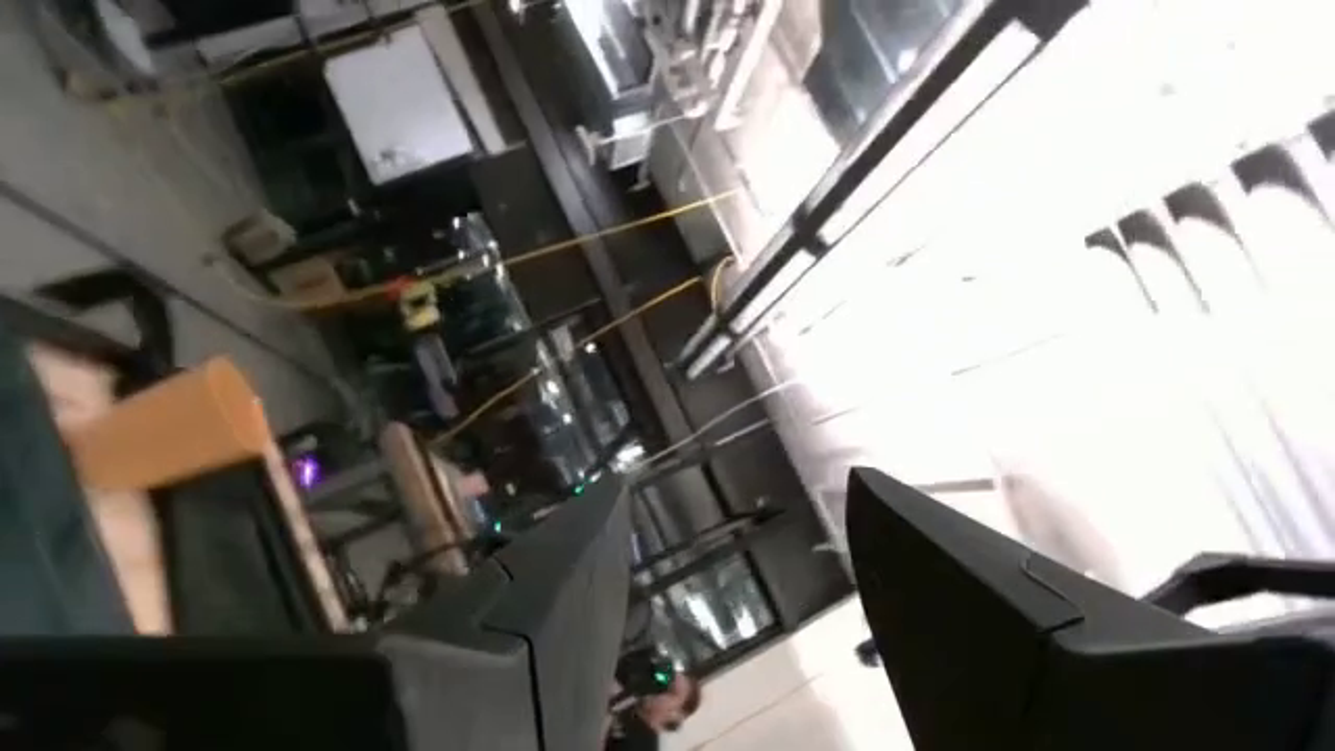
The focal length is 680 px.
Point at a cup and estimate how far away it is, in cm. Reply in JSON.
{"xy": [188, 428], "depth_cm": 49.6}
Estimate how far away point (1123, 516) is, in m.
1.997
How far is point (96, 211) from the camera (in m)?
2.582
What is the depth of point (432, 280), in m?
4.009
